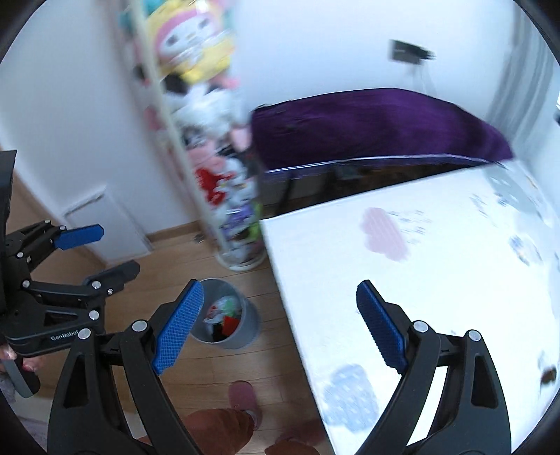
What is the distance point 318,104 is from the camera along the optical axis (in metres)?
0.620

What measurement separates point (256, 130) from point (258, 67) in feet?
0.740

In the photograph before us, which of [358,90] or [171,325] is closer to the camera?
[171,325]

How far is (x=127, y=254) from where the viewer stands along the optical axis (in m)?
1.054

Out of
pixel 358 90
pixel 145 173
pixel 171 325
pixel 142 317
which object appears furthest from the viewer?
pixel 142 317

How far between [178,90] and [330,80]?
537 millimetres

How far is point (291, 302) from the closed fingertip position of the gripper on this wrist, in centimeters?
31.0

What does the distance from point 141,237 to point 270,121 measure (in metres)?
0.922

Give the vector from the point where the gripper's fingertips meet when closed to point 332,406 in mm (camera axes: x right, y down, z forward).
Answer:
(97, 299, 155)

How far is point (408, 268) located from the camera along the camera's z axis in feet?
1.410

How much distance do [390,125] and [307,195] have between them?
63.9 cm

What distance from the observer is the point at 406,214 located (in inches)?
20.39

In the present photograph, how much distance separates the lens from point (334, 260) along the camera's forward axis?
1.514ft

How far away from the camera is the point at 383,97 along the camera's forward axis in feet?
2.012

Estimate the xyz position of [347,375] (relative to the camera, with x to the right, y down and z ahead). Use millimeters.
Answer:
(128, 283, 318)

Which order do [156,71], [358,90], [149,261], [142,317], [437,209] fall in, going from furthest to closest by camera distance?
1. [149,261]
2. [142,317]
3. [358,90]
4. [437,209]
5. [156,71]

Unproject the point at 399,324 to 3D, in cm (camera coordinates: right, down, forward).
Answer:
(4.9, 4.1, 7.1)

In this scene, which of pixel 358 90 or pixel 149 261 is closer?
pixel 358 90

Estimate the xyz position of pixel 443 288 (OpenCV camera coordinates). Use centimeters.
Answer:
(38.9, 15.2, 38.7)

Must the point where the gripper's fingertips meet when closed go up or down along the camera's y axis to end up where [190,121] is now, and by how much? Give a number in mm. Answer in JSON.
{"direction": "up", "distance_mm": 266}

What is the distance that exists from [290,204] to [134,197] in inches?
31.82

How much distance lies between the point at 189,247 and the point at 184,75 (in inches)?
36.79

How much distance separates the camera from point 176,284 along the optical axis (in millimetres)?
978

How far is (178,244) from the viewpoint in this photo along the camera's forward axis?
1.113 meters

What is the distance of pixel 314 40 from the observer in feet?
1.641

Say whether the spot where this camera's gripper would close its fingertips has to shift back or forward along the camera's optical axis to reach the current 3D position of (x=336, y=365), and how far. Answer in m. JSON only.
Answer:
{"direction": "forward", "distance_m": 0.203}

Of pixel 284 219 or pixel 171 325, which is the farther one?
pixel 284 219
